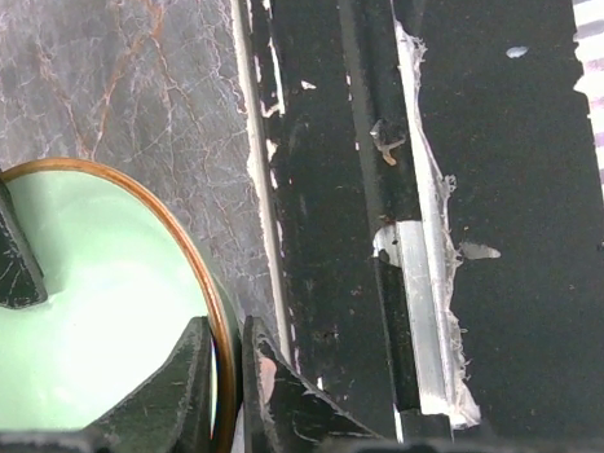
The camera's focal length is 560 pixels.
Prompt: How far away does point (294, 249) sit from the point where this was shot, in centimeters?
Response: 22.6 cm

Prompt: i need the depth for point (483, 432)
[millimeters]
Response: 191 mm

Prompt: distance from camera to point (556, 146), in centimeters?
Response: 18.2 cm

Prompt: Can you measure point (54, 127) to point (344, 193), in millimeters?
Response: 170 mm

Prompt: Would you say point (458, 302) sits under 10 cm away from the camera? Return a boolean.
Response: False

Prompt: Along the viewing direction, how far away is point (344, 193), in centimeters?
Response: 21.6 cm

